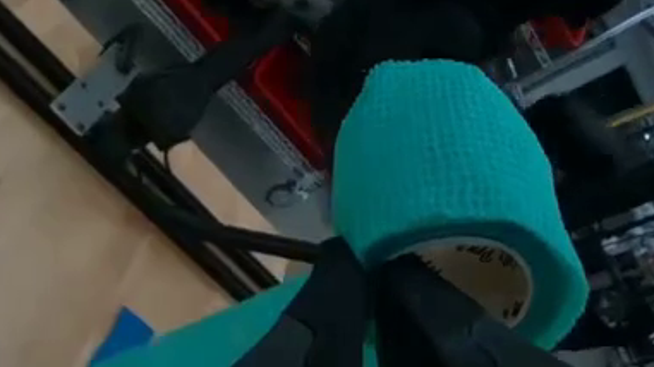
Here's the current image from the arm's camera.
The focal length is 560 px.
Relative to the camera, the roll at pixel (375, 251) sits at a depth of nine centimetres.
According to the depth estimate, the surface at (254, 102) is two hundred fourteen centimetres from the camera.
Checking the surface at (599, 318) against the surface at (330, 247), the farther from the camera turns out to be the surface at (599, 318).
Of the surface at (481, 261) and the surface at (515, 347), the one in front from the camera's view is the surface at (515, 347).
